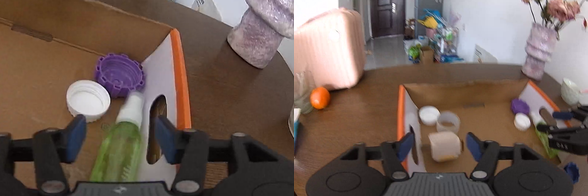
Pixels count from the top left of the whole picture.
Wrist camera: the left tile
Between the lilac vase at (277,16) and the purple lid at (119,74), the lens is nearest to the purple lid.
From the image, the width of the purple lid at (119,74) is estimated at 5.3 centimeters.
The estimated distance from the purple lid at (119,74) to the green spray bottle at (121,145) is 8.6 centimeters.
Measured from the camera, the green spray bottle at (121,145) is 16.9 centimeters away.
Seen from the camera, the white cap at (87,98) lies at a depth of 20.8 centimeters.
